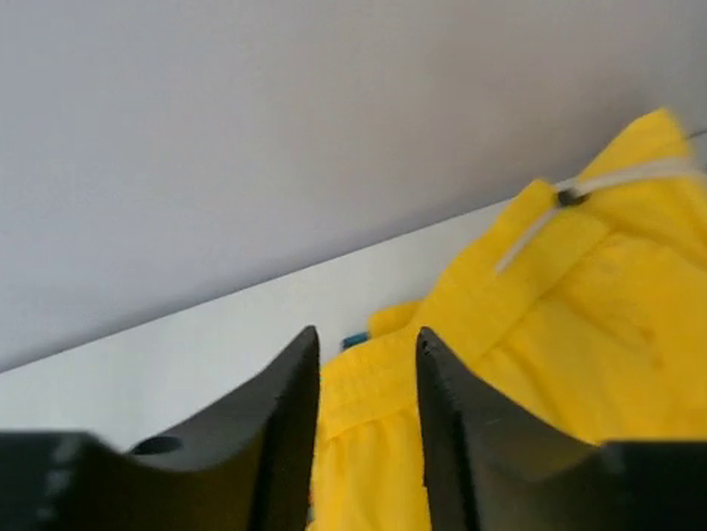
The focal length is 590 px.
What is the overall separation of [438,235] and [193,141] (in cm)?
20.9

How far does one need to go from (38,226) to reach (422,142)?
253 millimetres

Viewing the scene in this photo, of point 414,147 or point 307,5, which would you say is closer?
point 307,5

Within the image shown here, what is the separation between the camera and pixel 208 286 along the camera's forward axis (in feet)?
1.595

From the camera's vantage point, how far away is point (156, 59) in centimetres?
27.5

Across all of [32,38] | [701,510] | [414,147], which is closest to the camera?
[701,510]

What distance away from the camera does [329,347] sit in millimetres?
479

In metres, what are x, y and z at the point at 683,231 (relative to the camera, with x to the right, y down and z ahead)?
(0.193, -0.021, 0.328)

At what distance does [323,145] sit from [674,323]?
0.737 feet

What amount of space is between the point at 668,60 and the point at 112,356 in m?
0.545

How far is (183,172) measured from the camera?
350 mm

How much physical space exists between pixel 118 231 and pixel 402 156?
0.648ft

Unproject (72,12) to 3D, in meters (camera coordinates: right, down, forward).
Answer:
(-0.118, -0.107, 0.248)

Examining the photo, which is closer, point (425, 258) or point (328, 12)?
point (328, 12)

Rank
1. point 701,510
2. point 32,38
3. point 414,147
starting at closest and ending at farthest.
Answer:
point 701,510
point 32,38
point 414,147

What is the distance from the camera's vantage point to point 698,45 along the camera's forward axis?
12.12 inches

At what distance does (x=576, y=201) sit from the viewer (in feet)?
1.177

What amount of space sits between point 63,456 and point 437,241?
43.3 centimetres

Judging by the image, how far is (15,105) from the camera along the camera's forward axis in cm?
28.7

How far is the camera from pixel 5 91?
279 millimetres

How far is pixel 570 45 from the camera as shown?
299 mm

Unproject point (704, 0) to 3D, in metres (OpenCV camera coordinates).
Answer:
(0.175, -0.132, 0.282)
